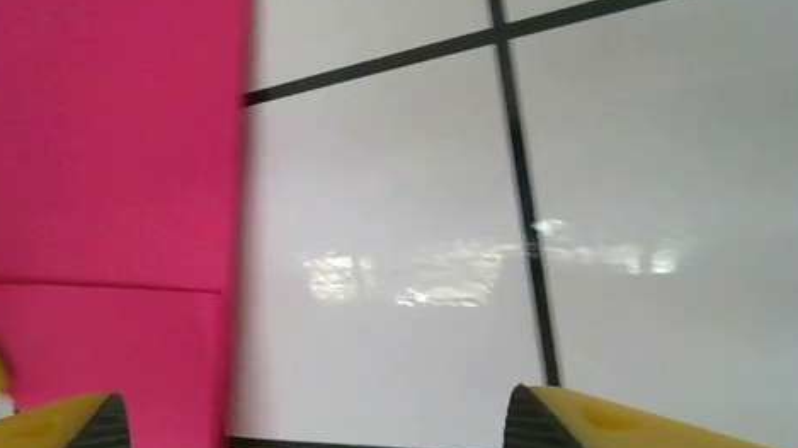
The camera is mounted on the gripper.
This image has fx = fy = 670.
Input: How much more must the gripper move forward for its fingers to be level with the paper at pixel (74,137)?
a) 12.2 cm
b) 2.1 cm
c) 3.7 cm
d) 6.7 cm
Output: a
Input: L/R offset to the paper at pixel (74,137) from the tips?
a) 7.3 cm to the right
b) 7.3 cm to the left
Output: b
